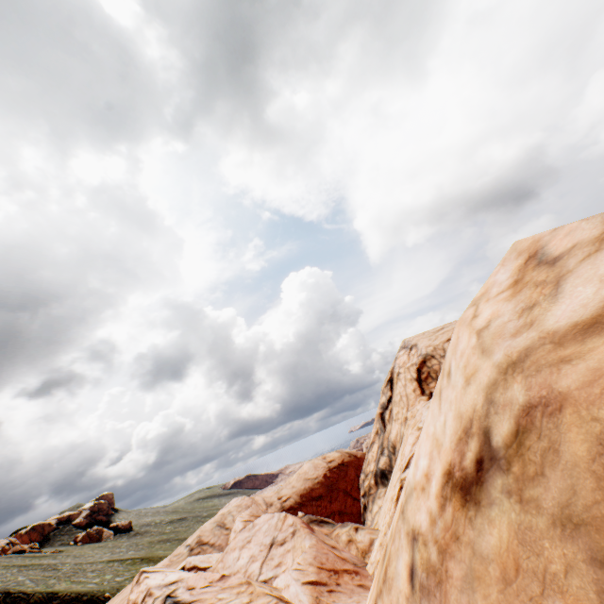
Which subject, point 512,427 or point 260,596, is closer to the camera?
point 512,427

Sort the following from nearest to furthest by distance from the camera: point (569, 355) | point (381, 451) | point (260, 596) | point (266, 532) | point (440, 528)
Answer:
point (569, 355)
point (440, 528)
point (260, 596)
point (266, 532)
point (381, 451)

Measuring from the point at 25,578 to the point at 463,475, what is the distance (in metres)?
48.3

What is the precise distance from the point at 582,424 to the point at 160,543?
321 feet

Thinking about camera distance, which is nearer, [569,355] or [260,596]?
[569,355]

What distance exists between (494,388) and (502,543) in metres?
0.61

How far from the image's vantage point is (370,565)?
11.9 m

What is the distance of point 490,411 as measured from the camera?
1.44 metres

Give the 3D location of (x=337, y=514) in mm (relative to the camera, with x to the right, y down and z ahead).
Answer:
(2820, 16957, 24062)

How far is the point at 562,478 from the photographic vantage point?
95 centimetres

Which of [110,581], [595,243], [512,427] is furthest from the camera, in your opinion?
[110,581]

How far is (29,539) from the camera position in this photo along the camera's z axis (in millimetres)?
74750

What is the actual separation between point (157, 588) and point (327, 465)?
1721 centimetres

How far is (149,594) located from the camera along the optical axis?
40.2 feet

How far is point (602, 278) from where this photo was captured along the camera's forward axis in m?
1.17

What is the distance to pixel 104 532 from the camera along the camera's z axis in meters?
78.8

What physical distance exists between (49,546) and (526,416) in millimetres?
112122

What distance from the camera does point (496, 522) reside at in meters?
1.22

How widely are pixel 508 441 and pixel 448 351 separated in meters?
1.01

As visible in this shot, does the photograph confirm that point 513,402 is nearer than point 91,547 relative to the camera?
Yes

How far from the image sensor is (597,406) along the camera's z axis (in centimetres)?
87

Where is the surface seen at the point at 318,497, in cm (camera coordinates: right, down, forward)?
(135, 1596, 2461)

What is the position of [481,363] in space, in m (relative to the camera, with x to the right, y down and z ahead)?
(0.98, 0.34, 1.64)
